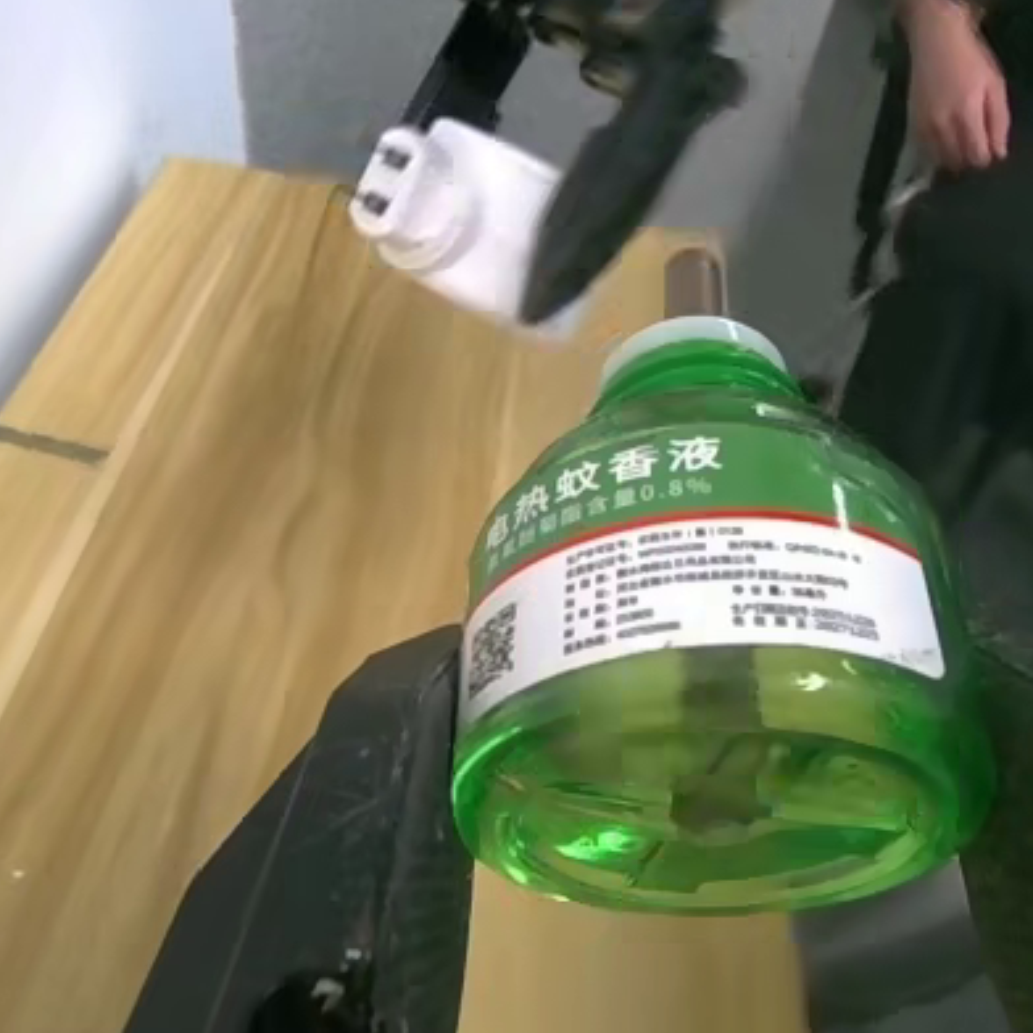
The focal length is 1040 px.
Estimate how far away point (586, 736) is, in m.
0.071
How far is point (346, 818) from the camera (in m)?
0.067
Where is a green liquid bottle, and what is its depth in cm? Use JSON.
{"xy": [710, 657], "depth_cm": 6.9}
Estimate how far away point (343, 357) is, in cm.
47.2
